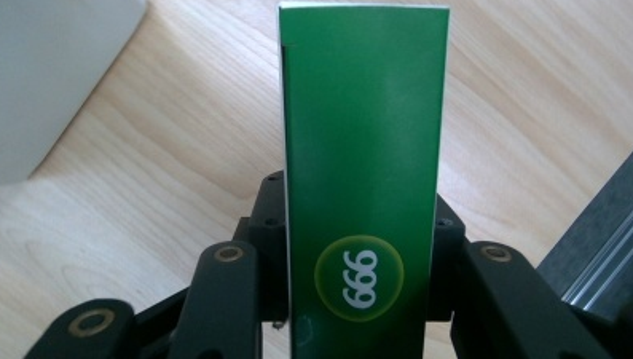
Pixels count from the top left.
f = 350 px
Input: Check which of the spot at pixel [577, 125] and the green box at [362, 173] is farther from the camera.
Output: spot at pixel [577, 125]
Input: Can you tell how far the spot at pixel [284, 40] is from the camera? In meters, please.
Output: 0.061
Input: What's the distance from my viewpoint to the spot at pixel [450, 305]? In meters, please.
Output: 0.082
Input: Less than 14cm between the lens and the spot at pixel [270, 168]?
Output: no
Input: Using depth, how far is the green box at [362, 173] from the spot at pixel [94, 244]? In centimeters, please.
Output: 24.3
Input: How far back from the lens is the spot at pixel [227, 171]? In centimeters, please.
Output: 24.2
